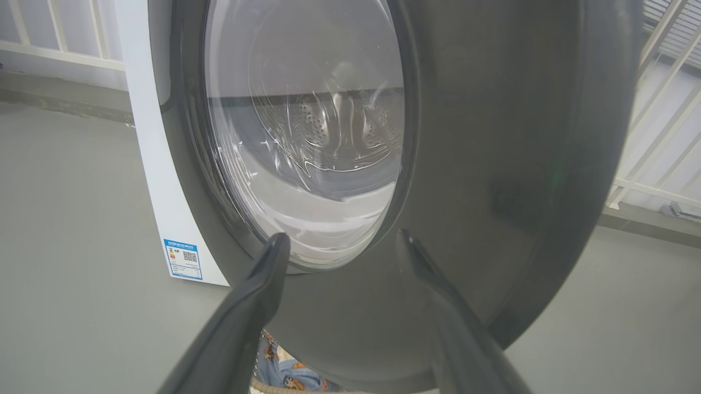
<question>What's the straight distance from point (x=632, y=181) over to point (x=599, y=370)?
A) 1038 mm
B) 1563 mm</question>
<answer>A) 1038 mm</answer>
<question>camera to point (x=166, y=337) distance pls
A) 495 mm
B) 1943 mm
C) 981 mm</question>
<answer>A) 495 mm</answer>
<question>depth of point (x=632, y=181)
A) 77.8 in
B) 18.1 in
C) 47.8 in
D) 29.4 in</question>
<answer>C) 47.8 in</answer>
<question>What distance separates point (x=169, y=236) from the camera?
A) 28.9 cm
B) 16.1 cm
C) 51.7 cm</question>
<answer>C) 51.7 cm</answer>
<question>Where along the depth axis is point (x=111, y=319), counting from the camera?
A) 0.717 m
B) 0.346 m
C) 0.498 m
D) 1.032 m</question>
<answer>C) 0.498 m</answer>
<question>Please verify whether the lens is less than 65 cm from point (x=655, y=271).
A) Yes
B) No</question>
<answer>B) No</answer>
